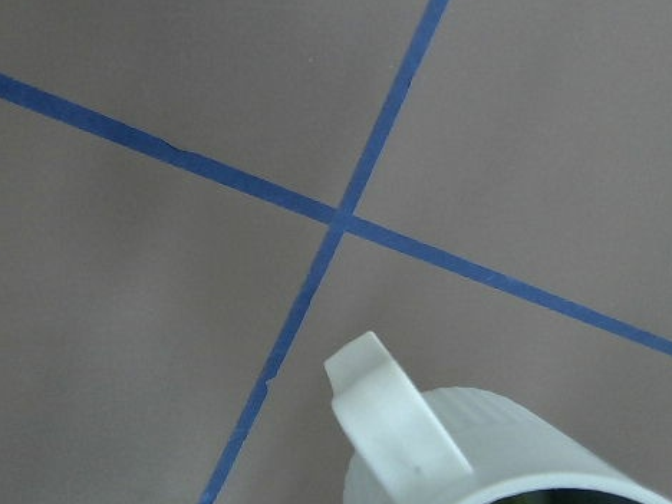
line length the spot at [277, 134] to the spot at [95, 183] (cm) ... 9.1
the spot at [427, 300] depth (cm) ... 39.9
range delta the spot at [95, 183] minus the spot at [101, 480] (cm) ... -5.2
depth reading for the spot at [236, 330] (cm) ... 36.2
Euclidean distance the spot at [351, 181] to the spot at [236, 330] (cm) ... 10.2
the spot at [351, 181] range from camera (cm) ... 35.7
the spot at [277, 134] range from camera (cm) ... 33.4
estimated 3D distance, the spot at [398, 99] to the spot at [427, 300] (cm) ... 12.1
